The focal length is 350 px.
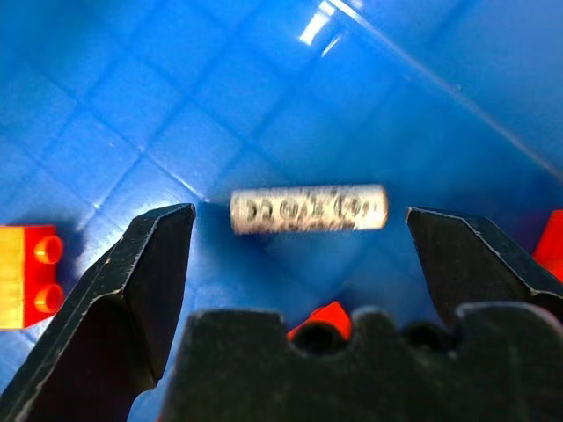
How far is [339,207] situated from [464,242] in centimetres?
3.6

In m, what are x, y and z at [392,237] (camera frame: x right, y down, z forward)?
(0.036, 0.009, 0.109)

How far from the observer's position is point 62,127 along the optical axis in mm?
111

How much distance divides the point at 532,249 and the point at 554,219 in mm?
11

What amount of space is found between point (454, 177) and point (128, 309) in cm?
9.9

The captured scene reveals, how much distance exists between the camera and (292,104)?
111 millimetres

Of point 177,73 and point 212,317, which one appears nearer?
point 212,317

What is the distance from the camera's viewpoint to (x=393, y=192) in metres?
0.109

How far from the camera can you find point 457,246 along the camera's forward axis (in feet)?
0.255

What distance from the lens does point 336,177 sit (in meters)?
0.110

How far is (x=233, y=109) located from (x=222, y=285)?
0.184 feet

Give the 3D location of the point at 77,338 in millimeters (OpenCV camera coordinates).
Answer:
(-31, 20, 54)

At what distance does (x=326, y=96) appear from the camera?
4.35 inches

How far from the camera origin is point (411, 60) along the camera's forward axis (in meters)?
0.110

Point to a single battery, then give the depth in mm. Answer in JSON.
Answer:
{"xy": [308, 209], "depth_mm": 102}

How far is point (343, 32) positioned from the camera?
0.111 metres

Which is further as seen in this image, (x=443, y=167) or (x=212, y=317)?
(x=443, y=167)
